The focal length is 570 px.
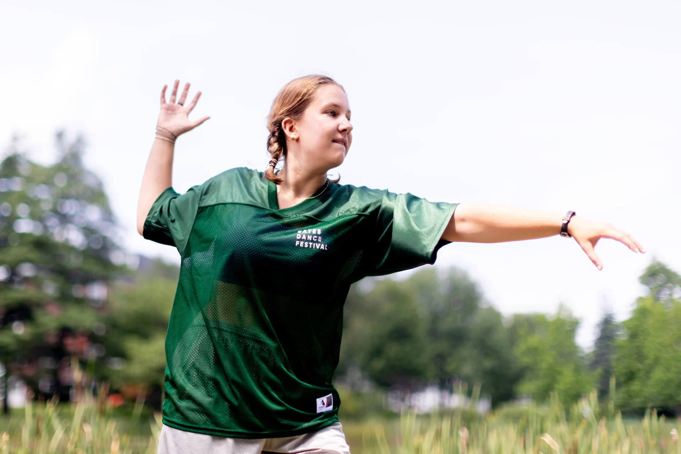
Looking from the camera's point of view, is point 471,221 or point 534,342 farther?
point 534,342

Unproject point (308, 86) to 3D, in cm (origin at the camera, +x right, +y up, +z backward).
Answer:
(-12, 53, -216)

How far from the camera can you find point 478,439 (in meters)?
3.95

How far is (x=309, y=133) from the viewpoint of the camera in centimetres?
210

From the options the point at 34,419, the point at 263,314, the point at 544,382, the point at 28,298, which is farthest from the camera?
the point at 28,298

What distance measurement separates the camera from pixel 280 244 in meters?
1.97

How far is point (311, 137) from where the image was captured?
2082 mm

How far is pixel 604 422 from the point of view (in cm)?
360

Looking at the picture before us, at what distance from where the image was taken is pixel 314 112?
2.10 meters

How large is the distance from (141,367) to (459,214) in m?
18.4

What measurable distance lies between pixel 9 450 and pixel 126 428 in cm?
865

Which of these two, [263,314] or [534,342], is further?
[534,342]

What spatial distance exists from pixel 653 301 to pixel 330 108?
11.3 ft

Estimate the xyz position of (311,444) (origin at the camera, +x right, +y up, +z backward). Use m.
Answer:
(-0.10, -0.74, -1.94)

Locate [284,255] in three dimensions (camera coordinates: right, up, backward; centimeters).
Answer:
(-19, -10, -196)

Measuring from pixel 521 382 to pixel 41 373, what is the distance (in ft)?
49.4

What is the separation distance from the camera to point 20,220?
18.4m

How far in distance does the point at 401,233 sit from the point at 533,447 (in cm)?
203

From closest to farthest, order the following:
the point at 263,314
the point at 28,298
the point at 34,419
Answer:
the point at 263,314
the point at 34,419
the point at 28,298

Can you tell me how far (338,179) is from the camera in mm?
2316

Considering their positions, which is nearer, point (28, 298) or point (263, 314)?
point (263, 314)

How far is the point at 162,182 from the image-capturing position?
2.39m

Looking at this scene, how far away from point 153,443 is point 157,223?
241cm
